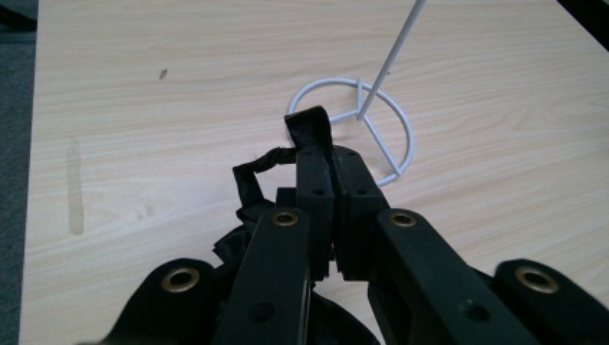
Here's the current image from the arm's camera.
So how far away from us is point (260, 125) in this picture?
31.2 cm.
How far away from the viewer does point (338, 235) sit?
9.0 cm.
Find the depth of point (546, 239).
31.4 cm.
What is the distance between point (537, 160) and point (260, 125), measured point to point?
32.5 cm.
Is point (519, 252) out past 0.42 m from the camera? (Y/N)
N.
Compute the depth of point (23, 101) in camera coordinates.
104.4 cm.
